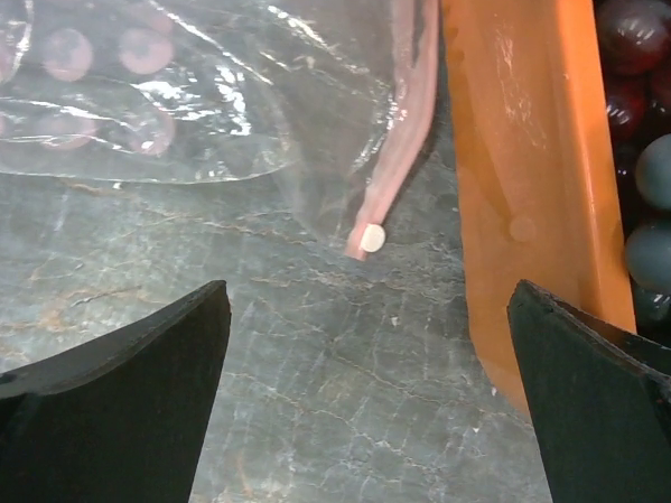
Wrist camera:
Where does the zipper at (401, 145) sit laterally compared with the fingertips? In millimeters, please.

right 17

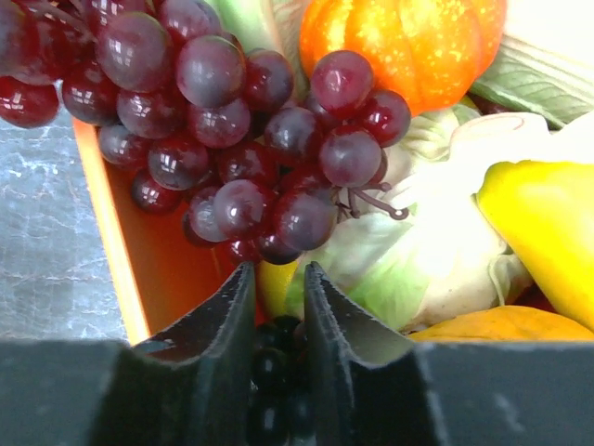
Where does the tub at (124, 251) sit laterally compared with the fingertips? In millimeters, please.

left 55

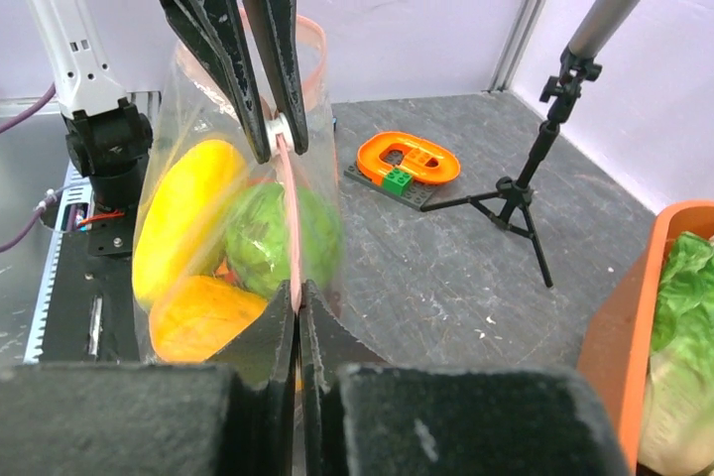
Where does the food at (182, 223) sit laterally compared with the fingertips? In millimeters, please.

left 62

